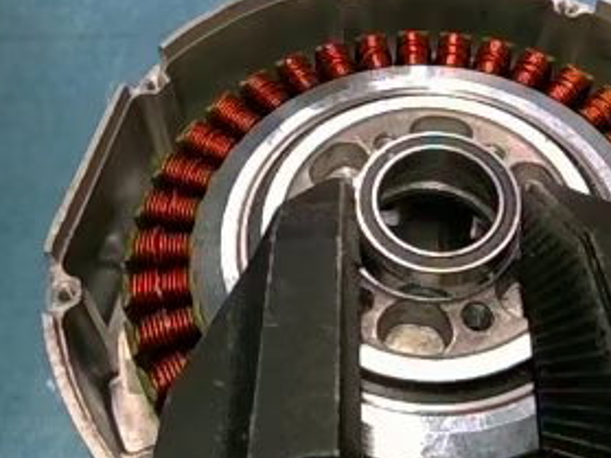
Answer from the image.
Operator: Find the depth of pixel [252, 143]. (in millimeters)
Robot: about 122 millimeters
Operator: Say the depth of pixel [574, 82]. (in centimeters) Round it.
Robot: about 13 centimeters
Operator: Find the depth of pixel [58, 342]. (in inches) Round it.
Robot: about 4 inches
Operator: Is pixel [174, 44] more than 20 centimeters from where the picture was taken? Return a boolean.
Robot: false
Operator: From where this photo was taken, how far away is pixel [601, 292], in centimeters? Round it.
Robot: about 8 centimeters
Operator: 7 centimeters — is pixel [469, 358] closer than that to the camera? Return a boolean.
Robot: false
